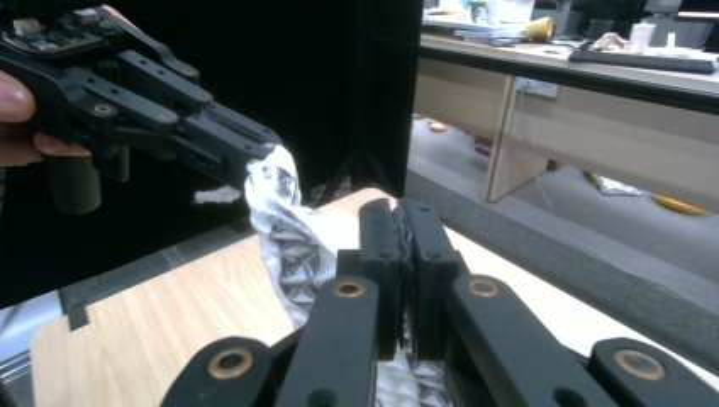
<question>The spot at pixel column 78, row 100 is how far from the spot at pixel column 626, row 307? I need it in feet. Return JSON.</question>
<answer>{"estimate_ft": 5.4}</answer>
<question>So how far away from us is the spot at pixel column 155, row 66 in this picture? I need it in feet. Return JSON.</question>
<answer>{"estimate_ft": 0.6}</answer>
<question>Order the spot at pixel column 585, row 275 and the spot at pixel column 78, row 100 by distance to the camera: which is closest? Return JSON.</question>
<answer>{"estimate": "spot at pixel column 78, row 100"}</answer>
